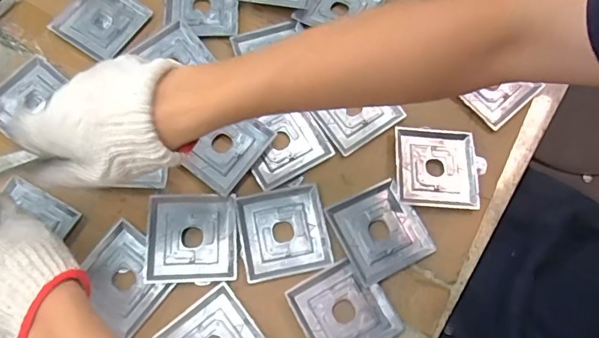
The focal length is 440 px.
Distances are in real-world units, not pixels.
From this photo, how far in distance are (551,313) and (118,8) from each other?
606 mm

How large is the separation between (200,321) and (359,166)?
0.765 ft

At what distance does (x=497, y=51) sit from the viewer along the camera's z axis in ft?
0.965

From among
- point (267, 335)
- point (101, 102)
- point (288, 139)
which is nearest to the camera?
point (101, 102)

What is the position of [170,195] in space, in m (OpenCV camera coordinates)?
(-0.135, 0.027, 0.465)

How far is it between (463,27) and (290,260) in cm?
28.0

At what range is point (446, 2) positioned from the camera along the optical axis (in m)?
0.284

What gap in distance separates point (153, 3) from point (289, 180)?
28.5 centimetres

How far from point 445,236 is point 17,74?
51.8 cm

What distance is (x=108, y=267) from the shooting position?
0.454 metres

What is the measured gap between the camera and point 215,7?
21.82 inches

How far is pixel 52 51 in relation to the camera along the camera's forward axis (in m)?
0.533

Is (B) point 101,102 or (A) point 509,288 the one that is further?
(A) point 509,288

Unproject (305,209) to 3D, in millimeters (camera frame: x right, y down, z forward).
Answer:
(7, 43, 477)

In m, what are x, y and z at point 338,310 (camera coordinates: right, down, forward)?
(0.039, 0.142, 0.445)

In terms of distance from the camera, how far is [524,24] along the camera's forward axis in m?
0.277

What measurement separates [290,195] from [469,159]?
0.668 ft

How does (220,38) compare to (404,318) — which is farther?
(220,38)

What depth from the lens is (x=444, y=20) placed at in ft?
0.938

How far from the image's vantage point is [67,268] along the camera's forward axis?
35.6 cm

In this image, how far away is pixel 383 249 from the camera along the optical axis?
460 mm

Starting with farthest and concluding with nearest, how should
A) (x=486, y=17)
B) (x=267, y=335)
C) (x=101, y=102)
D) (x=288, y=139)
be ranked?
(x=288, y=139) > (x=267, y=335) > (x=101, y=102) > (x=486, y=17)

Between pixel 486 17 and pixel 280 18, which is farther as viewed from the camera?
pixel 280 18
